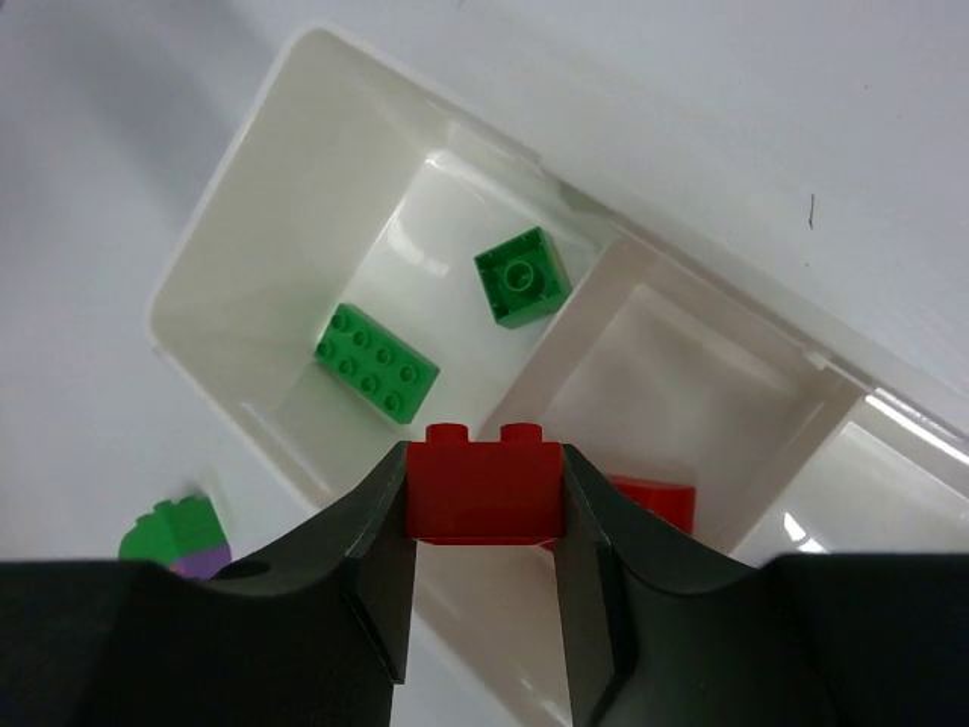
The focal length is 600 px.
- If a scanner read this picture from top to bottom, which of the red lego at (476, 492) or the green brick at (358, 349) would get scanned last?
= the red lego
- If a robot cleared objects in order of distance from the camera, farthest first, would the red lego at (476, 492) be cleared before the green brick at (358, 349)?
= no
- If your eyes travel down the frame, which of the green brick at (358, 349) or the red lego at (476, 492) is the final one they meet?
= the red lego
